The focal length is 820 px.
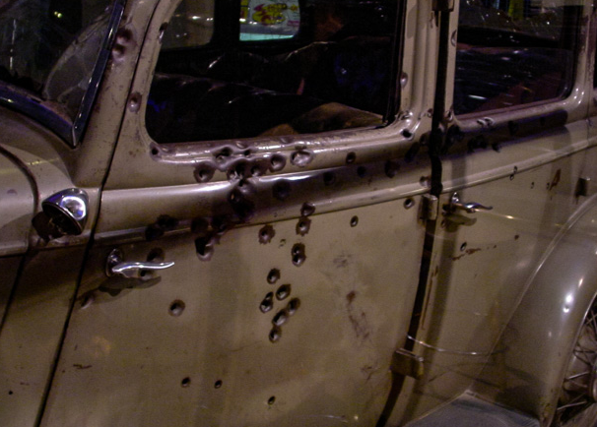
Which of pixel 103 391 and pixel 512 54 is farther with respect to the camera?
pixel 512 54

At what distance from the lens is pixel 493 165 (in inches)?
93.0

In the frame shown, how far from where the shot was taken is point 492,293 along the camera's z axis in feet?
8.27

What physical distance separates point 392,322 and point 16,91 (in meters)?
1.15

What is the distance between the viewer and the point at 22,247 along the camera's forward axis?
5.05 feet

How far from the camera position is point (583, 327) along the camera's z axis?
2722mm

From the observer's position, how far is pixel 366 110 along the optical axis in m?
2.17

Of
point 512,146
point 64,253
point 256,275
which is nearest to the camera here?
point 64,253

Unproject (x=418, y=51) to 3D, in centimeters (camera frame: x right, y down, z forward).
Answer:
(31, -41, 209)

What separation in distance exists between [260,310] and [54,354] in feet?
1.59

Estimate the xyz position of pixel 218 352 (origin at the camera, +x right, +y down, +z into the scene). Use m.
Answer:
(-0.18, 0.31, 1.86)

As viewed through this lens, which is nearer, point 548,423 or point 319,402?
point 319,402

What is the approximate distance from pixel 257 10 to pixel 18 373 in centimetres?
157

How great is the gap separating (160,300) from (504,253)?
47.4 inches

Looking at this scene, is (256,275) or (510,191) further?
(510,191)

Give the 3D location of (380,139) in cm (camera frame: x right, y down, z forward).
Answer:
(21, -19, 205)

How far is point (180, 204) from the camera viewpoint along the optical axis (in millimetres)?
1703

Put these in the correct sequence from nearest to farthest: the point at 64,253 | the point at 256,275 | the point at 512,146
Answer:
the point at 64,253
the point at 256,275
the point at 512,146

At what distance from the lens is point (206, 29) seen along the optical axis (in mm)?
2732

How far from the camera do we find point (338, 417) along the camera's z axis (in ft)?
7.33

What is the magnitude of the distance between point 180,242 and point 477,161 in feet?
3.21

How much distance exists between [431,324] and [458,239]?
0.26 m

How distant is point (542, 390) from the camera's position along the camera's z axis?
256cm
